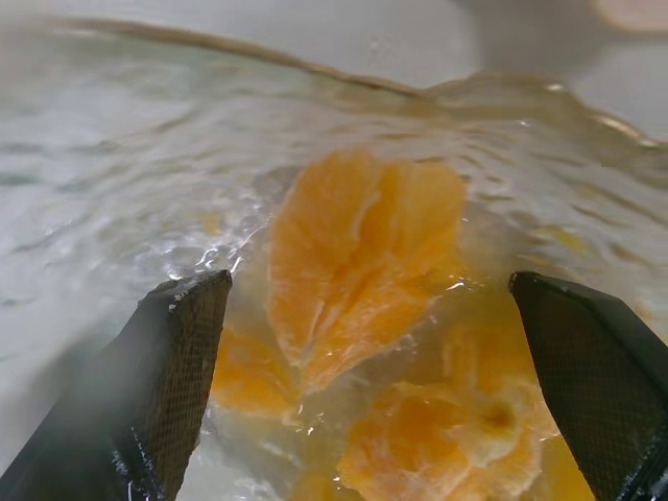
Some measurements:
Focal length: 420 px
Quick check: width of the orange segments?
Approx. 39 millimetres

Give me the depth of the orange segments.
Approx. 86 millimetres

